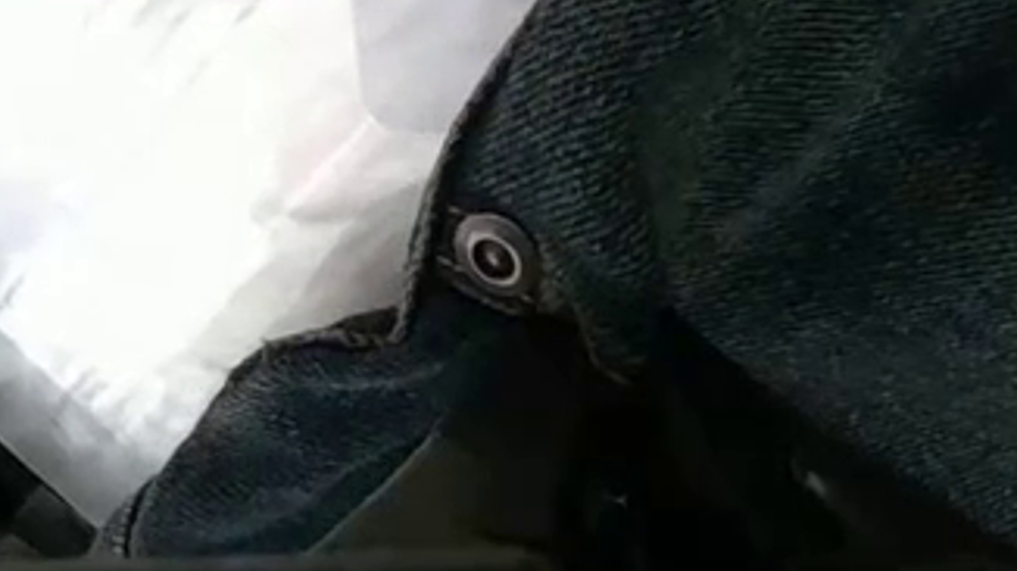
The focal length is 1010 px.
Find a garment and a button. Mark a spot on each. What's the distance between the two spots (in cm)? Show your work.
Garment: pixel (981, 113), depth: about 10.4 cm
Button: pixel (488, 248), depth: about 10.5 cm
Gap in the image plane: about 5.3 cm
Depth gap = 10.5 - 10.4 = 0.1 cm
Total distance = sqrt(gap in the image plane^2 + depth gap^2) = sqrt(5.3^2 + 0.1^2) = 5.3 cm
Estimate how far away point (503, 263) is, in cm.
10.6
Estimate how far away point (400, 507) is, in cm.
6.4
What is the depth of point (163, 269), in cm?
14.5
